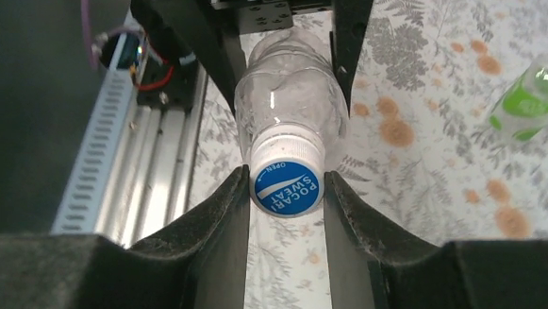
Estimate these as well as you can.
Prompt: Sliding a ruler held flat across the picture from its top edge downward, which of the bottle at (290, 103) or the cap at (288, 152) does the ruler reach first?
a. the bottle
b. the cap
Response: a

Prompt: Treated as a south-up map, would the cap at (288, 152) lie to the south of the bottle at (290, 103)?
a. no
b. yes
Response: a

